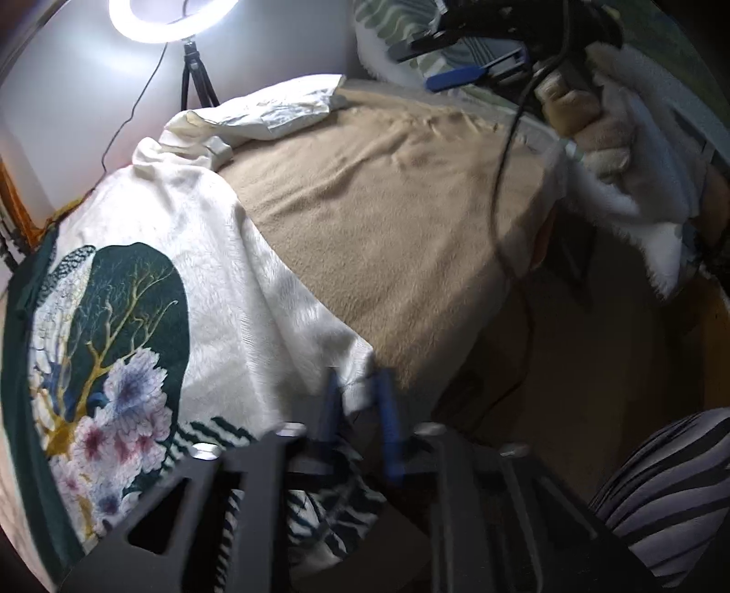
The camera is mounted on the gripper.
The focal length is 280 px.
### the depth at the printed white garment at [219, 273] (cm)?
14.6 centimeters

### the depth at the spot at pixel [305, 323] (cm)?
12.4 centimeters

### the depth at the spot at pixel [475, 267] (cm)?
15.0 centimeters

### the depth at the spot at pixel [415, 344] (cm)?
12.2 centimeters

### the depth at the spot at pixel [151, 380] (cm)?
10.6 centimeters

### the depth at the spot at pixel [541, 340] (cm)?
56.5 centimeters

